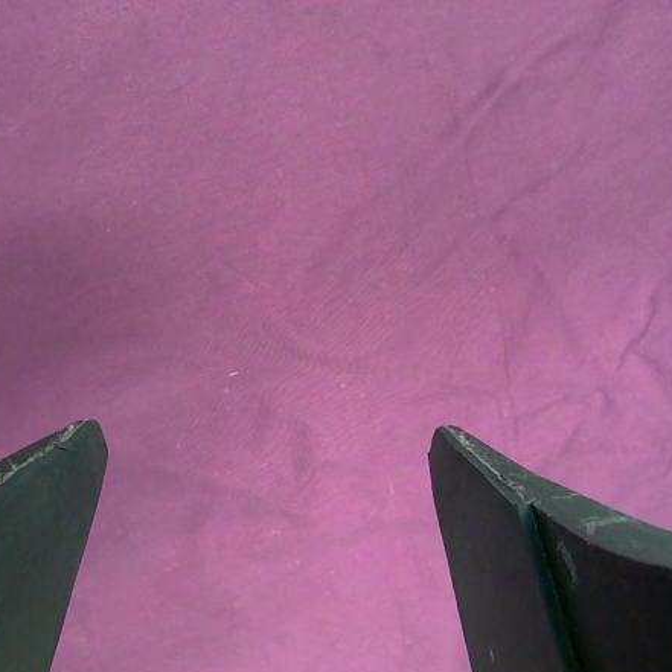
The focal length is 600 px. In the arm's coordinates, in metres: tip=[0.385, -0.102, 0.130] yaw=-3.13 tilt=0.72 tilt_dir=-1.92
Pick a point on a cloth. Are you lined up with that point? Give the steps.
Cloth: at (278, 240)
Spot straight below the gripper: (198, 355)
Offset right in the picture ~ 0.035 m
Offset up in the picture ~ 0.048 m
Picture right, in the arm's axes = (cos(yaw), sin(yaw)) = (cos(-3.13), sin(-3.13)) = (-1.000, -0.012)
Picture up, in the arm's axes = (-sin(yaw), cos(yaw)) = (0.012, -1.000)
Move = offset right * picture right + offset up * picture up = 0.035 * (-1.000, -0.012) + 0.048 * (0.012, -1.000) = (-0.034, -0.048) m
New position = tip + move = (0.385, -0.102) + (-0.034, -0.048) = (0.351, -0.150) m
Length of the move = sqrt((-0.034)**2 + (-0.048)**2) = 0.059 m
Lined up (within 0.02 m)? 0.059 >= 0.02, so no
